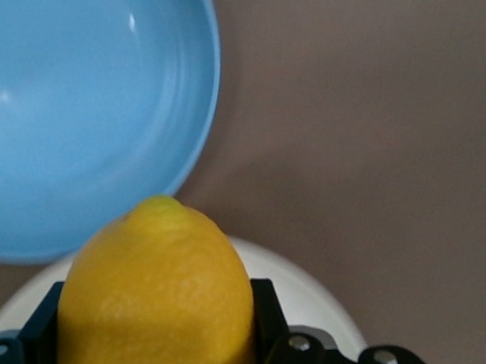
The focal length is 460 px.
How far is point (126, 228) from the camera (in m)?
0.147
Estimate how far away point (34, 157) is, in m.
0.239
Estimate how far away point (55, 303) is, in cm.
13.8
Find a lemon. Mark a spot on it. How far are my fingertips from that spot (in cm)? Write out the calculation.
Where the fingertips would meet: at (162, 298), depth ≈ 16.4 cm
Lemon: at (156, 308), depth ≈ 12.6 cm
Forward = object depth - fingertip depth = 12.6 - 16.4 = -3.8 cm
Right of the fingertips ≈ 0.1 cm
Down from the fingertips ≈ -1.1 cm
Straight-line distance = √(forward² + right² + down²) = √((-3.8)² + 0.1² + (-1.1)²) = 4.0 cm
